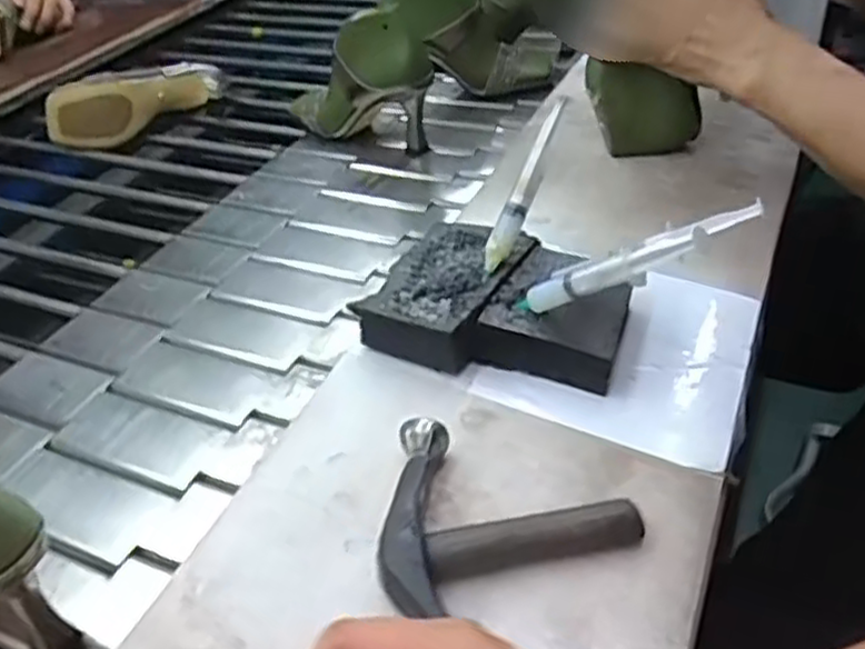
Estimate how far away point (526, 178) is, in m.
0.539
